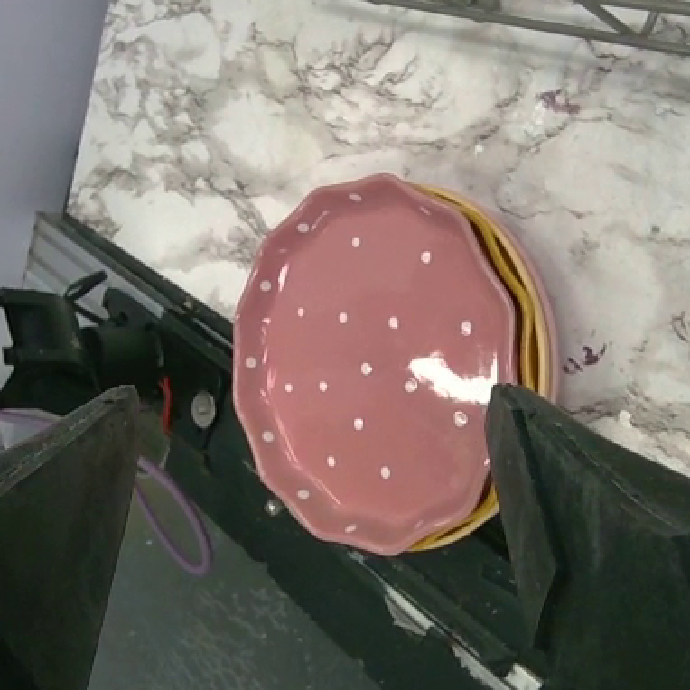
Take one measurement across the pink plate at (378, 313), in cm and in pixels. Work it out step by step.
True size ~ 19.3 cm
Opposite edges: (320, 538), (420, 194)
Size in pixels = sqrt((420 - 320)**2 + (538 - 194)**2) = 358 px
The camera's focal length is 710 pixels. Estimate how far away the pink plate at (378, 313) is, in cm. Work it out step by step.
Depth = focal length * true size / size in pixels = 710 * 19.3 / 358 = 38.3 cm
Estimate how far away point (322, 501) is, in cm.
40.3
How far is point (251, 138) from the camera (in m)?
0.541
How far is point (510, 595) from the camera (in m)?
0.380
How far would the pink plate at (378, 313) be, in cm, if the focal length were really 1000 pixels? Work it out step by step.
Depth = focal length * true size / size in pixels = 1000 * 19.3 / 358 = 53.9 cm
